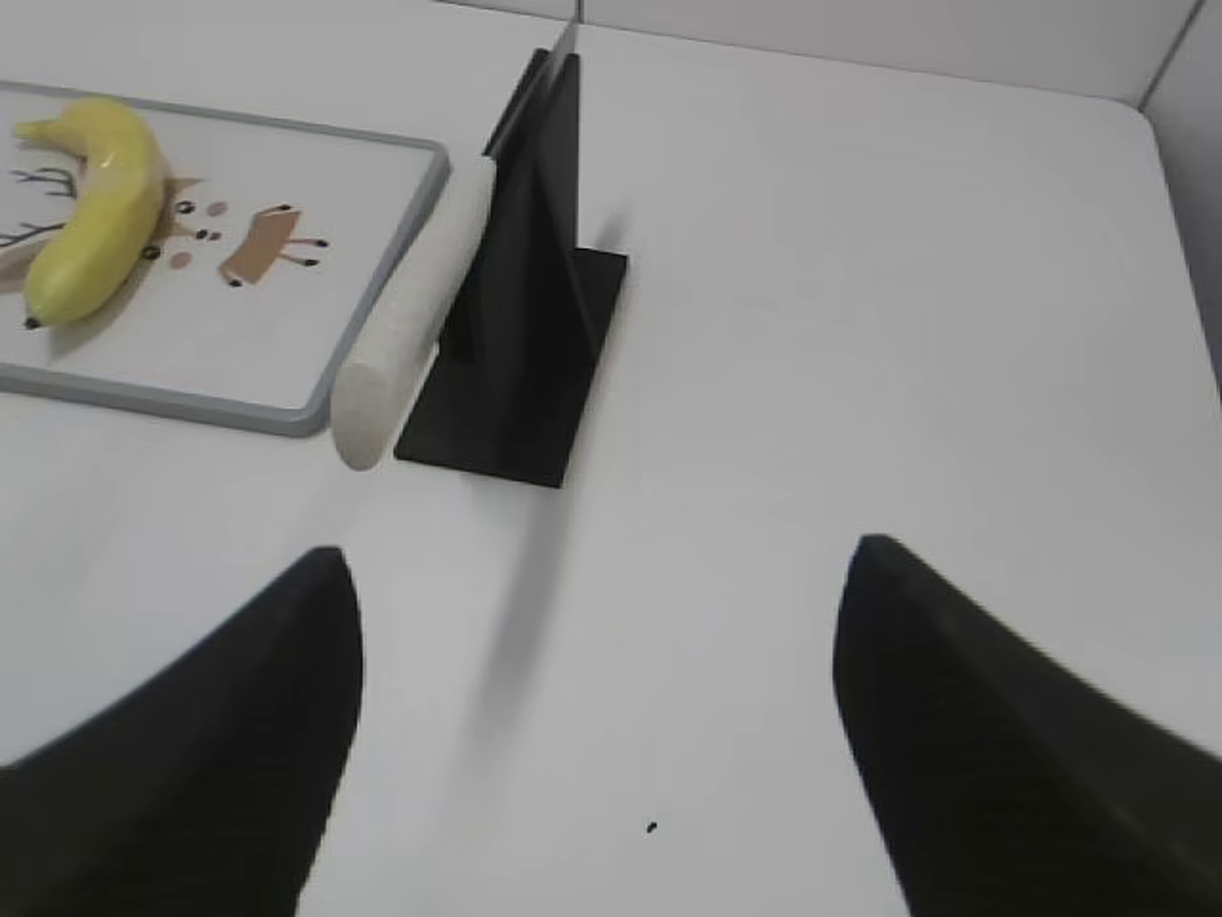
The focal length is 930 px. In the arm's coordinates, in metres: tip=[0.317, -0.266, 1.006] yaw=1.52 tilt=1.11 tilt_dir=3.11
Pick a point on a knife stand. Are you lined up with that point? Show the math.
Knife stand: pixel (526, 287)
Going straight down, the gripper lands: below the picture
Offset right in the picture ≈ -0.036 m
Offset up in the picture ≈ 0.247 m
Picture right, in the arm's axes = (cos(yaw), sin(yaw)) = (cos(1.52), sin(1.52)) = (0.051, 0.999)
Picture up, in the arm's axes = (-sin(yaw), cos(yaw)) = (-0.999, 0.051)
Move = offset right × picture right + offset up × picture up = -0.036 × (0.051, 0.999) + 0.247 × (-0.999, 0.051) = (-0.249, -0.023) m
Target = tip + move = (0.317, -0.266) + (-0.249, -0.023) = (0.068, -0.289) m
Distance to move = √((-0.249)² + (-0.023)²) = 0.250 m
Lined up (within 0.02 m)? 0.250 ≥ 0.02, so no
